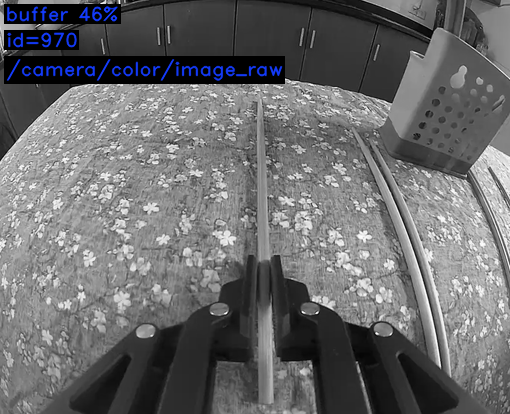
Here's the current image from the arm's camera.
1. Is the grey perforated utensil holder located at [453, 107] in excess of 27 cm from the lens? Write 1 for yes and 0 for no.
0
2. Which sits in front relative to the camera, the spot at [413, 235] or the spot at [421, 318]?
The spot at [421, 318]
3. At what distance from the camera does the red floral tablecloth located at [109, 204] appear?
14.7 cm
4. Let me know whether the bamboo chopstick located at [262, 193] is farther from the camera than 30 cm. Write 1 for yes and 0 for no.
0
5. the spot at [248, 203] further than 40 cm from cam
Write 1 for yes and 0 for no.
0
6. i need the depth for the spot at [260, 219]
14.6 cm
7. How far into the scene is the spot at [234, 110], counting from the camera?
23.2 cm
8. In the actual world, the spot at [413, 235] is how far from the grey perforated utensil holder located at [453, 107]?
13.3 cm
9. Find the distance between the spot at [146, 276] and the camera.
11.9 cm
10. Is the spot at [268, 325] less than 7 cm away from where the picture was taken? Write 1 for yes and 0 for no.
0
